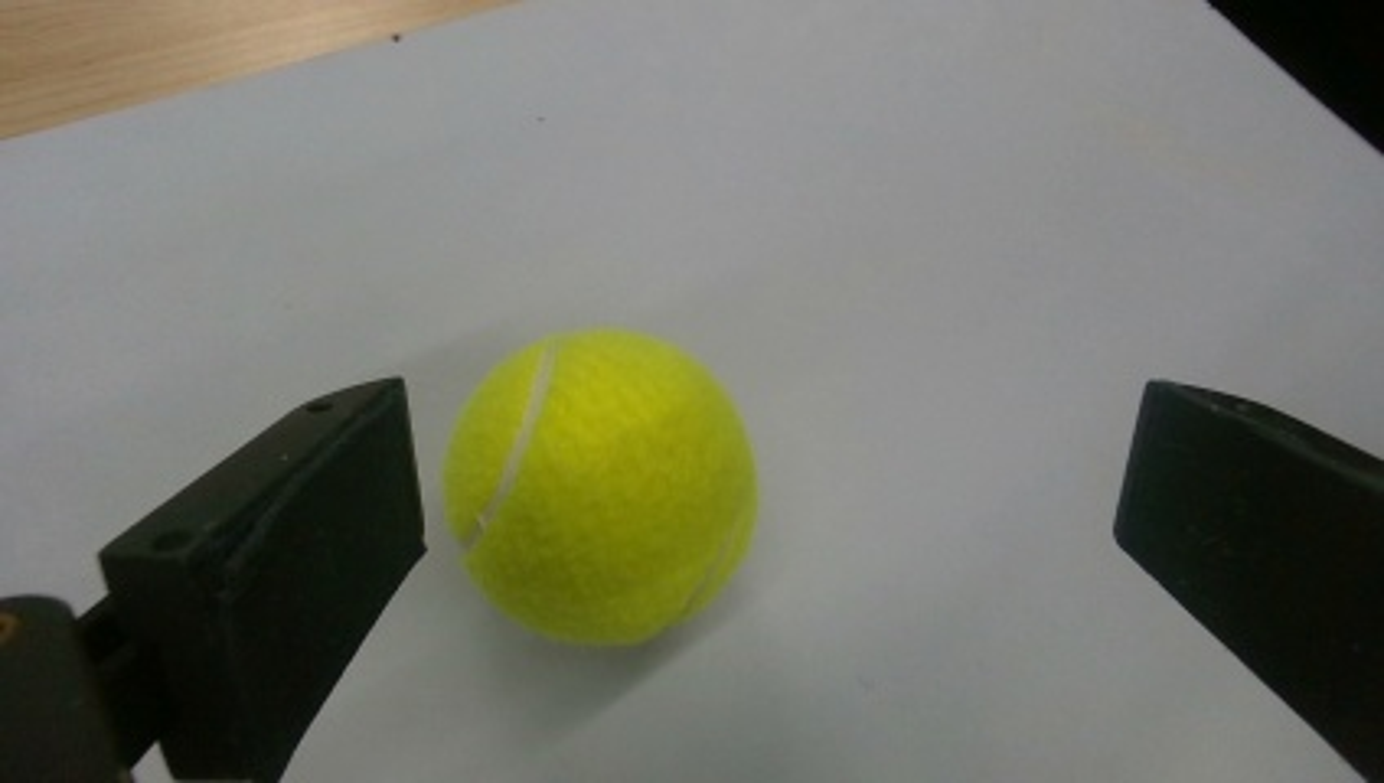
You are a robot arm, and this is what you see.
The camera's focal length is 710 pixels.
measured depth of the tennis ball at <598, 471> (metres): 0.126
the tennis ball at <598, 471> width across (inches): 2.4
